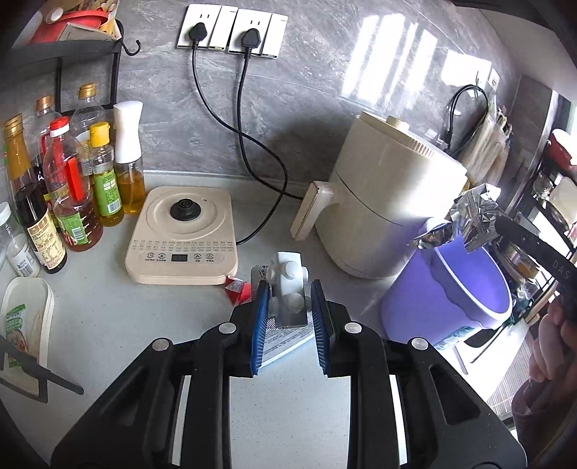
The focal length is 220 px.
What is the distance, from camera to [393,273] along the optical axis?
381 mm

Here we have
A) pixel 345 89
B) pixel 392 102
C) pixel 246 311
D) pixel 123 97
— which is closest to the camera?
pixel 246 311

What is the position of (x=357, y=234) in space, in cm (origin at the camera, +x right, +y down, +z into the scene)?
(10.9, 0.5, 33.9)

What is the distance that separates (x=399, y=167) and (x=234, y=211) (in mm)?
314

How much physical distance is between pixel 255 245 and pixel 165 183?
0.230m

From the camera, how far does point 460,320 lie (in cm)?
18.6

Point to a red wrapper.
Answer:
(237,286)

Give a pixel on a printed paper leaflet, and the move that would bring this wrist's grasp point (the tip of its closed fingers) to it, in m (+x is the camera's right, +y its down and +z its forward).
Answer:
(284, 341), offset (-0.004, 0.097, 0.113)

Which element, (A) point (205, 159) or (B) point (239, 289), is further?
(A) point (205, 159)

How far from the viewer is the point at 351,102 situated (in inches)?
15.30

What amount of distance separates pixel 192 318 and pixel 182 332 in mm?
25

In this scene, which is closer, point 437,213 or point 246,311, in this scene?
point 246,311

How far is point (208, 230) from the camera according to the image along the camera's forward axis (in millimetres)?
341

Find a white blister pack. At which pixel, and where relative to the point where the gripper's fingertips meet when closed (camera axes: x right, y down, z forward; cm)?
(288, 279), offset (0.1, -0.8, -0.9)

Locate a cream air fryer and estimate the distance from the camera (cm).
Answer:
(390, 201), 28.5 cm

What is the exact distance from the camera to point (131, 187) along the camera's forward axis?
1.070 ft

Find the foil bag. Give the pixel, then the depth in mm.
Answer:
(468, 220), 155 mm

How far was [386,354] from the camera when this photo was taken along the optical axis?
6.5 centimetres

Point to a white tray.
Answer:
[25, 318]

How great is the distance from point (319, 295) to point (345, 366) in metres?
0.042

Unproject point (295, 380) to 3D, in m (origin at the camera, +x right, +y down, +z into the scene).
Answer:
(0.010, 0.181, 0.226)

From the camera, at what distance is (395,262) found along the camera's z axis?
0.353m

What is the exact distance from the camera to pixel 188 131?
1.180 feet
